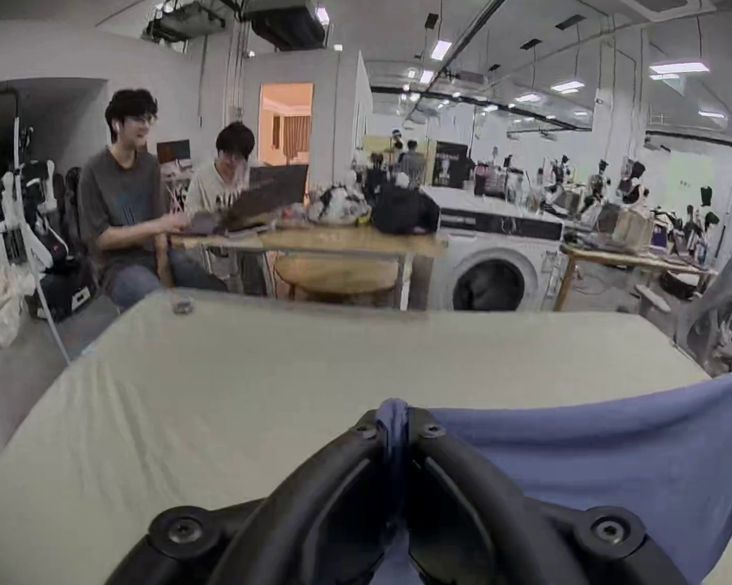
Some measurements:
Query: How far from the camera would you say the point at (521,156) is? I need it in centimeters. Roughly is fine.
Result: Roughly 651 centimeters from the viewpoint.
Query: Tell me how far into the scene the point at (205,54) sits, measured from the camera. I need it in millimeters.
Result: I'd say 3730 millimeters.
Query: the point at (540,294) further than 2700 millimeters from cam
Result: No.
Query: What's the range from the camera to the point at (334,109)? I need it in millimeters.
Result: The camera is 4983 millimeters from the point at (334,109).
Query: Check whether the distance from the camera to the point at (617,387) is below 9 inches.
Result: No.
